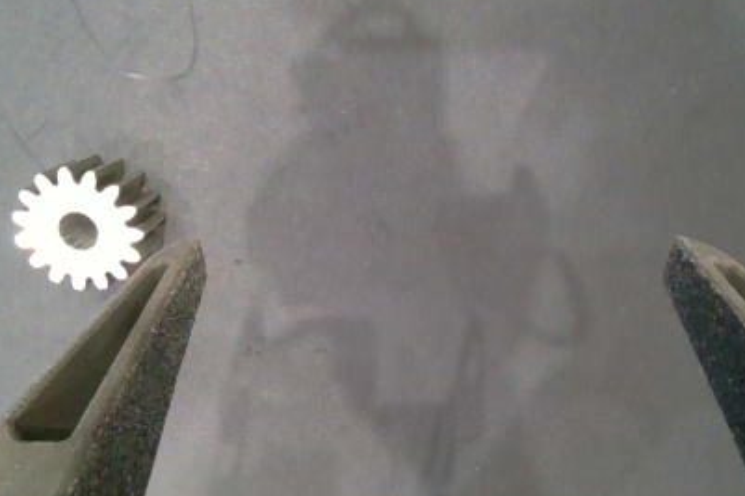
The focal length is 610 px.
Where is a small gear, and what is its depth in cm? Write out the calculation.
Location: (88, 220)
Endpoints: (35, 267), (140, 173)
Apparent size = √((140 - 35)² + (267 - 173)²) = 141 px
Physical size ≈ 5.6 cm
Distance = focal length · physical size / apparent size = 610 · 5.6 / 141 = 24.2 cm
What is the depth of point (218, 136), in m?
0.254
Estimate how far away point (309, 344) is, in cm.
29.1
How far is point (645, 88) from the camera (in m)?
0.250
